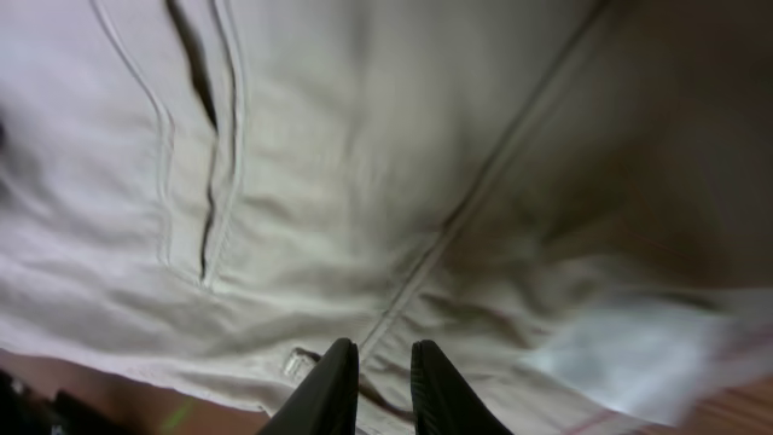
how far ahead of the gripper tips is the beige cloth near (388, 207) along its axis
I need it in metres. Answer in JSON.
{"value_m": 0.048}
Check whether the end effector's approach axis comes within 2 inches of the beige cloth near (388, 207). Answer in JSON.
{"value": true}
